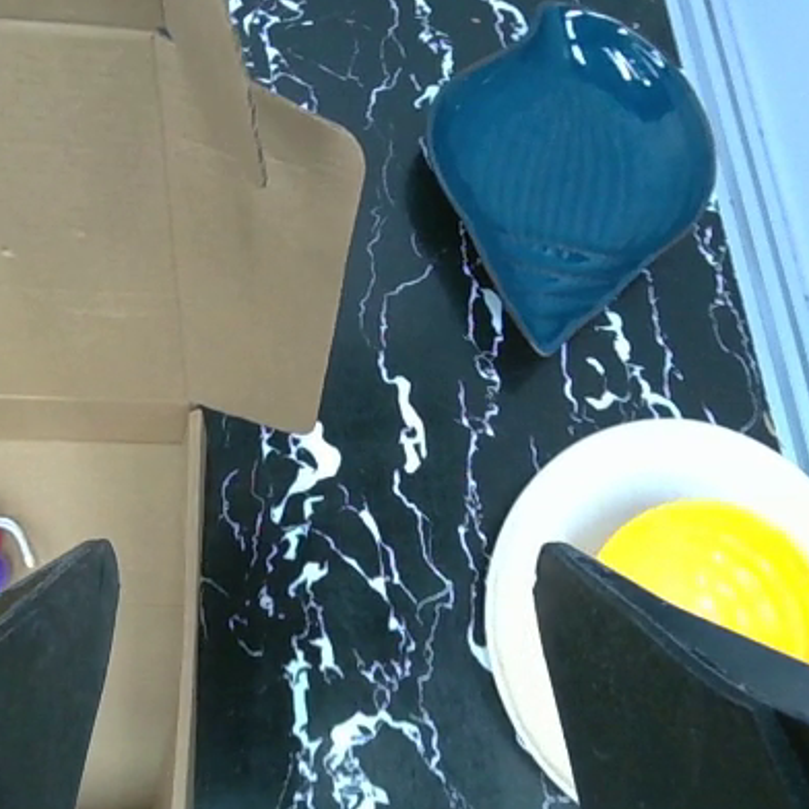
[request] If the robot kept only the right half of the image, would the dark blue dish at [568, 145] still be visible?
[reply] yes
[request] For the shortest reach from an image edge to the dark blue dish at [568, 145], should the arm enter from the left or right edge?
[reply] right
